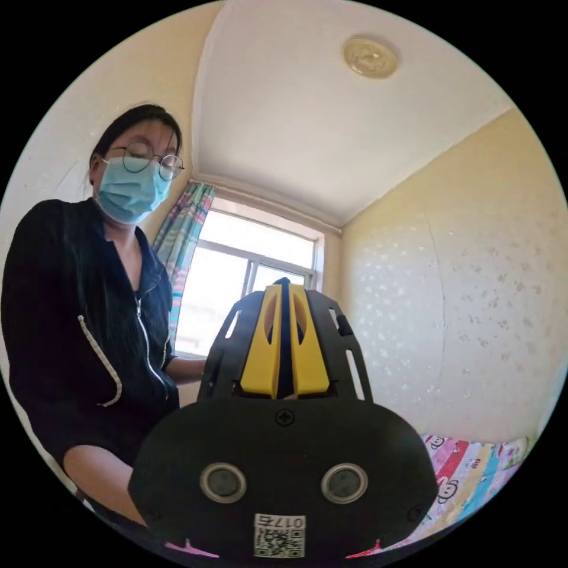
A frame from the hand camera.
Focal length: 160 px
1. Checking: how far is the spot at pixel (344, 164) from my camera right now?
148 centimeters
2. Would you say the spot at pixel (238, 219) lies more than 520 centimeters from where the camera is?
no
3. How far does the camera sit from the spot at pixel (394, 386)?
108 centimeters
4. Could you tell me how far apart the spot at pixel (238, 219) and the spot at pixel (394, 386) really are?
265 centimeters
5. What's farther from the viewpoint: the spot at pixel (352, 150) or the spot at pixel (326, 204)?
the spot at pixel (326, 204)
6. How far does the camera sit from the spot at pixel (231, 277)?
193 centimeters
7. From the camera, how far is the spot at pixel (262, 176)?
187 centimeters
